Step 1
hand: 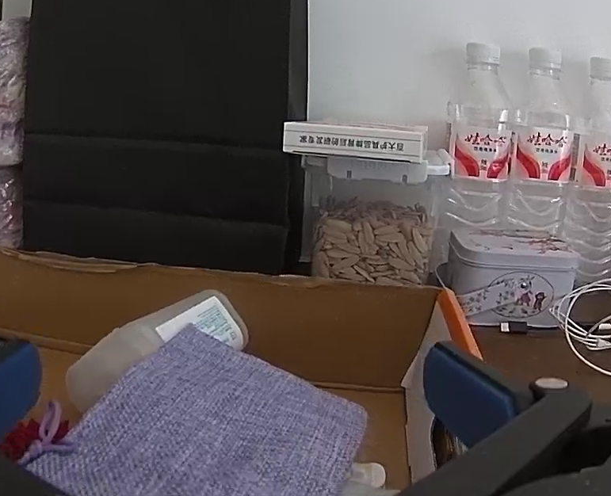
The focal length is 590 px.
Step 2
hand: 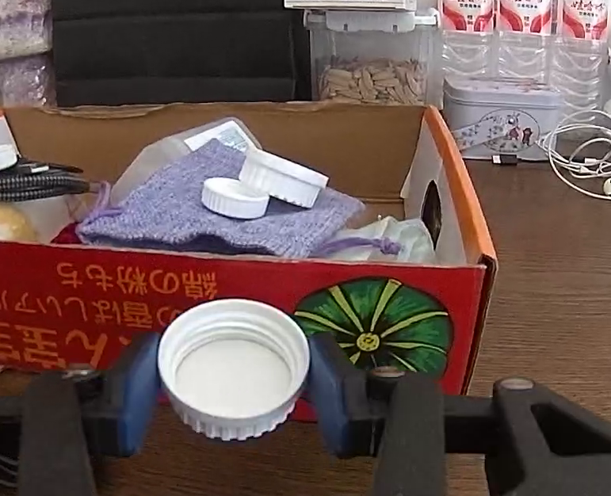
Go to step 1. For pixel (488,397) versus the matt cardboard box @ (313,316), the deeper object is the matt cardboard box @ (313,316).
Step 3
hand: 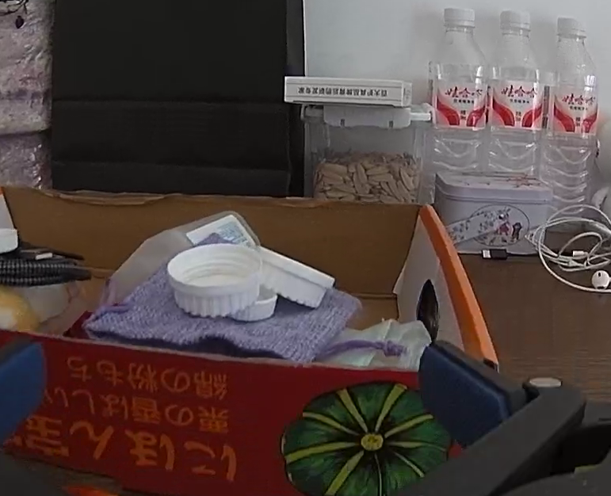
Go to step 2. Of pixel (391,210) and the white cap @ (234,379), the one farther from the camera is pixel (391,210).
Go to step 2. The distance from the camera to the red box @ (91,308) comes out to 20.1 cm.
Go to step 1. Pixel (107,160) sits 49.4 cm from the camera.
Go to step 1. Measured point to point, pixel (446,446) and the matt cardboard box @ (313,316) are 12.3 cm apart.
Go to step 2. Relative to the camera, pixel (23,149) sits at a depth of 42.4 cm.
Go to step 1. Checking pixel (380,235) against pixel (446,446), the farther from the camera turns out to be pixel (380,235).
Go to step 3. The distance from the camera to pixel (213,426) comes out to 19.8 cm.
